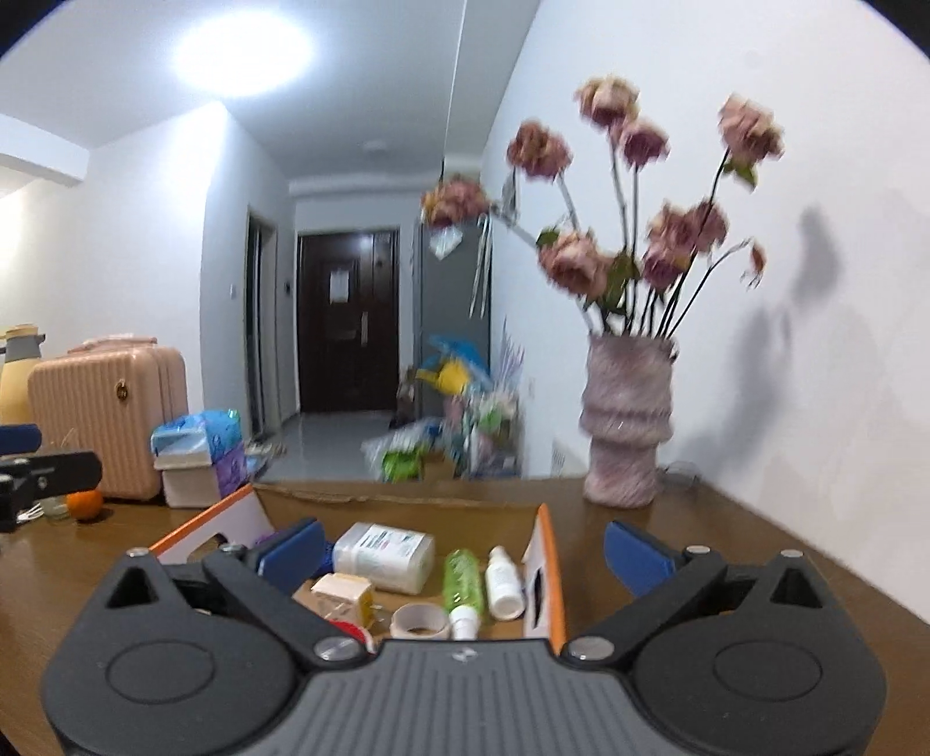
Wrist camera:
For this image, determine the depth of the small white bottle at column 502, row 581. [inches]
Estimated at 13.8 in.

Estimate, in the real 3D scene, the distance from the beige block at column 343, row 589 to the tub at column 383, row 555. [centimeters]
Approximately 6.2 cm.

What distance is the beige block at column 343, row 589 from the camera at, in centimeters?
31.0 cm, roughly.

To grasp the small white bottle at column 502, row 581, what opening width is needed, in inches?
It's about 1.3 in across.

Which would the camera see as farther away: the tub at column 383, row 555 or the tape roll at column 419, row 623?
The farther one is the tub.

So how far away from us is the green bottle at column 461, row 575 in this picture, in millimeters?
It's roughly 359 mm from the lens.

